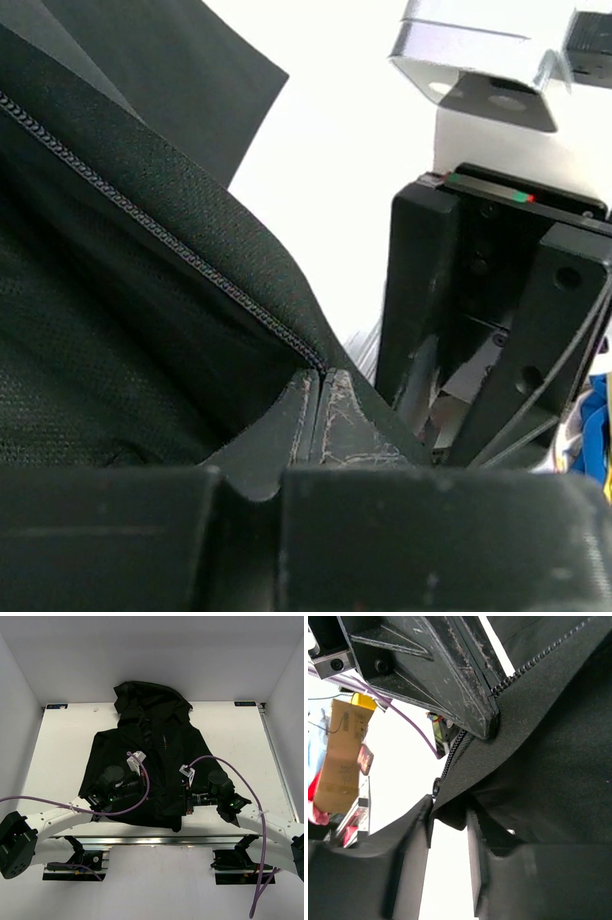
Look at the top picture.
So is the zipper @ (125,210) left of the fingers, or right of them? Left.
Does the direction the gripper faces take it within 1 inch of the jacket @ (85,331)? No.
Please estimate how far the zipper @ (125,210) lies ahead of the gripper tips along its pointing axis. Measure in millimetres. 27 millimetres.
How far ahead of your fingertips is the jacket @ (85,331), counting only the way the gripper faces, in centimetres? 2.6 centimetres.
